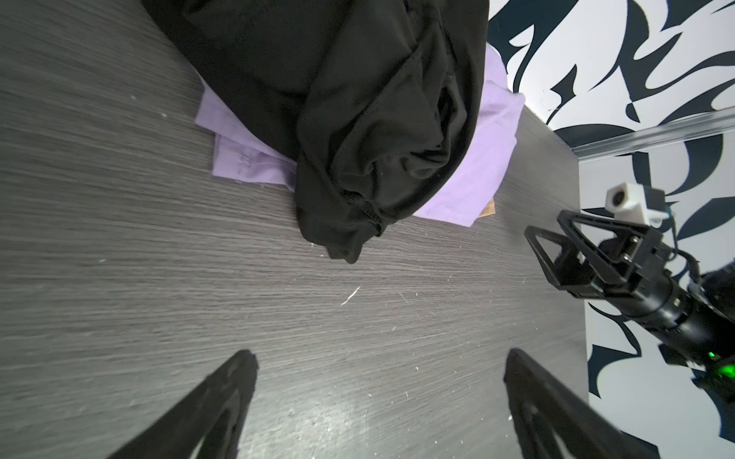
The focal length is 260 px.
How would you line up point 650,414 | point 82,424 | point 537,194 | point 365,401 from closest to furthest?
point 82,424 < point 365,401 < point 537,194 < point 650,414

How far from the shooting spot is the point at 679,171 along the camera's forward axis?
59.3 cm

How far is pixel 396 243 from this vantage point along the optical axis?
26.5cm

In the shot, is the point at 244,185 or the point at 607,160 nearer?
the point at 244,185

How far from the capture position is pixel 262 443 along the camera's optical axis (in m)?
0.17

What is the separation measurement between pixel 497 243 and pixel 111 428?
1.379 feet

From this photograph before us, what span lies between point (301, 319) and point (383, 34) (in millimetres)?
186

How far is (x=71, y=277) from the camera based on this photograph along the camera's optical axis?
0.418ft

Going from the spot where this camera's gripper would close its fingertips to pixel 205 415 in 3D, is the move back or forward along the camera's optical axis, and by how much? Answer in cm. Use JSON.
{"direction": "back", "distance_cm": 2.9}

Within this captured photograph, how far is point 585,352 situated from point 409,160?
2.374 ft

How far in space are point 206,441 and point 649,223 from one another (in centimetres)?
40.6

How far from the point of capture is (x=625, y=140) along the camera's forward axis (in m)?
0.65

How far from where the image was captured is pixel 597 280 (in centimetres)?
28.9

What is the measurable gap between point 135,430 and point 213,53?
19.8 cm

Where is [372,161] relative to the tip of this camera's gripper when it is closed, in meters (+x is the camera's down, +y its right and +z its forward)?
(-0.086, -0.001, 0.070)

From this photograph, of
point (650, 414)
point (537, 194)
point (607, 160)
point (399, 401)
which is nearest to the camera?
point (399, 401)

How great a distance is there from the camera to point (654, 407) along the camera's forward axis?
56.7cm

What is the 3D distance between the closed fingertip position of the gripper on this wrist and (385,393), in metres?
0.18

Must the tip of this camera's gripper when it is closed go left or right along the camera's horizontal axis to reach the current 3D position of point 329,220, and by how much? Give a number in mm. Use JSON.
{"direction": "left", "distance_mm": 33}

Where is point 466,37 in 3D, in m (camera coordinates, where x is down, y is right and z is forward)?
(-0.129, 0.069, 0.194)

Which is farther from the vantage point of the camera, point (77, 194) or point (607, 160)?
point (607, 160)

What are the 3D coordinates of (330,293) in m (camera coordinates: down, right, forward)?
(0.057, -0.037, 0.215)

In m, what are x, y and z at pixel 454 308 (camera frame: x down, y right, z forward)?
(0.101, 0.097, 0.316)

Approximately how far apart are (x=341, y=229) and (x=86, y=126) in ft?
0.49

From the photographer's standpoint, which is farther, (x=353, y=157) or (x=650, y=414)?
(x=650, y=414)

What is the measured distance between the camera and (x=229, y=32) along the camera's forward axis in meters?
0.14

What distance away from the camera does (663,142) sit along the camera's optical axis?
61.5 centimetres
